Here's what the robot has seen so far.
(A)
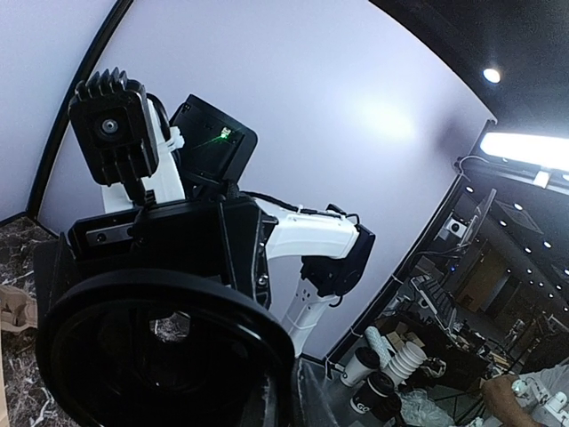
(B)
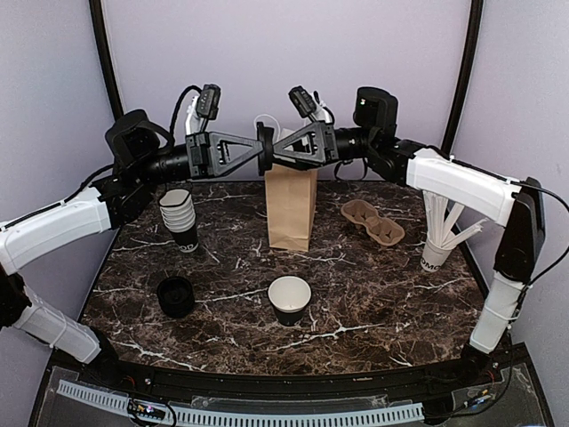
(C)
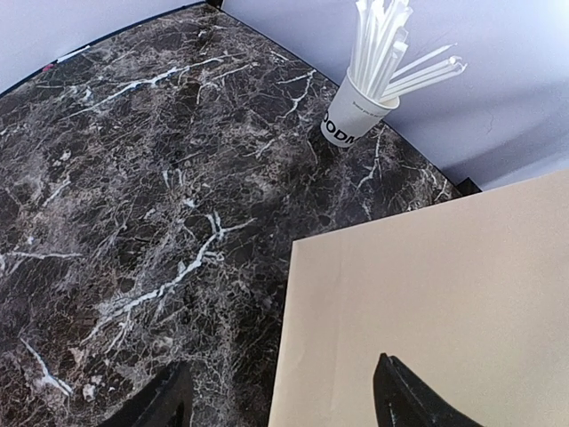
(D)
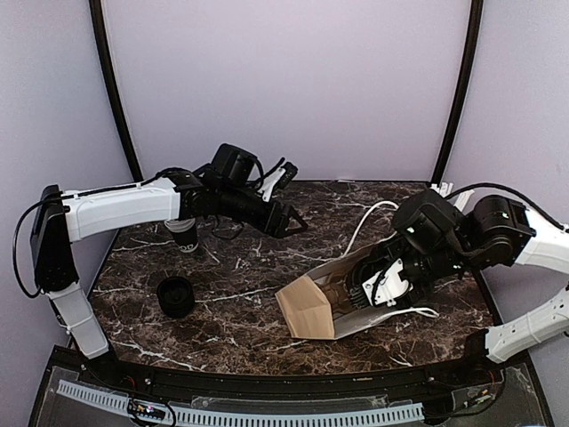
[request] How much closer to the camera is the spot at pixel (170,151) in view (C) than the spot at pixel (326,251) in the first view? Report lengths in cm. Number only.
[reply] 5.5
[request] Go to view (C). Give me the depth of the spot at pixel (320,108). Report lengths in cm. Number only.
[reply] 49.6
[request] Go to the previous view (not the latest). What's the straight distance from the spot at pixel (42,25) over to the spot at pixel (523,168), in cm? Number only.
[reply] 91.7
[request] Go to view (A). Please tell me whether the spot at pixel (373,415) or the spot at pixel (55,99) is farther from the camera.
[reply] spot at pixel (373,415)
